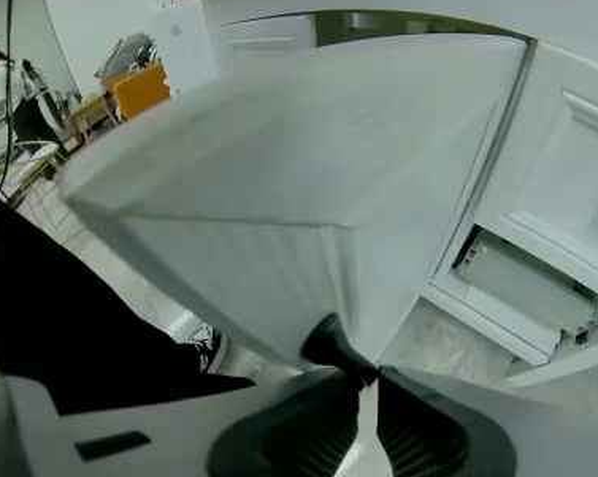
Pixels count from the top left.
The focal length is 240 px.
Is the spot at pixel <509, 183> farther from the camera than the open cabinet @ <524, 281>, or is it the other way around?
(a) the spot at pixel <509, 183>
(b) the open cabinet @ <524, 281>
b
